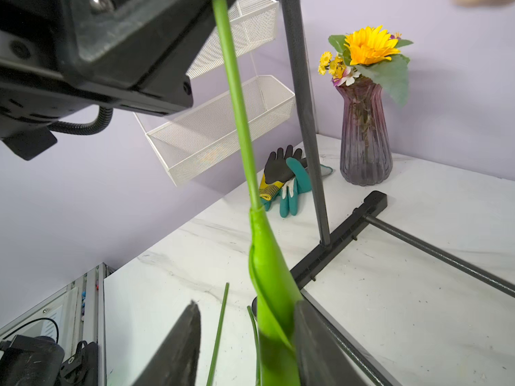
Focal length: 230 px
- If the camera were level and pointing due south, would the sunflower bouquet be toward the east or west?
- west
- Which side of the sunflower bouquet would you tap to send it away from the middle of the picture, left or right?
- left
